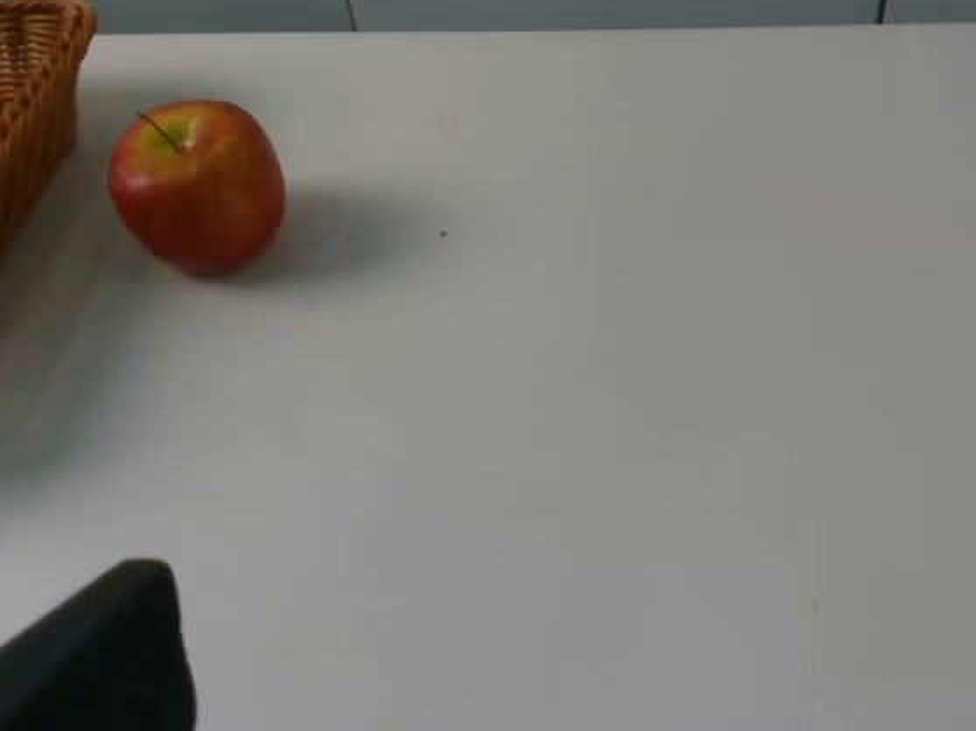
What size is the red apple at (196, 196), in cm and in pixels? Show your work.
Real size ≈ 8.4 cm
Edge pixels: (196, 100), (196, 273)
Size in the image = 273 - 100 = 173 px
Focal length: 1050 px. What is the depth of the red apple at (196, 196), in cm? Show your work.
Distance = focal length × real size / size in the image = 1050 × 8.4 / 173 = 51.0 cm
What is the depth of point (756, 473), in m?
0.43
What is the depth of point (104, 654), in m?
0.10
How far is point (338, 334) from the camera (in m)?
0.50
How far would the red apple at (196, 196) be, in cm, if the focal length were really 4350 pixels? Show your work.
Distance = focal length × real size / size in the image = 4350 × 8.4 / 173 = 211.2 cm
